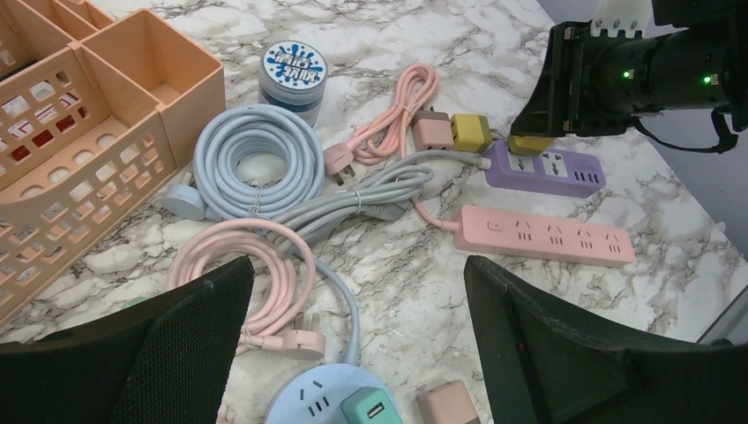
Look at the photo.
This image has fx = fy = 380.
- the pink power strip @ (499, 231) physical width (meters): 0.048
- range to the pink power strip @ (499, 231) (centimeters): 40.6
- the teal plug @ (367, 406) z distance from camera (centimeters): 25.7
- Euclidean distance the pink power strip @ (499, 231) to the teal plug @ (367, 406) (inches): 9.1
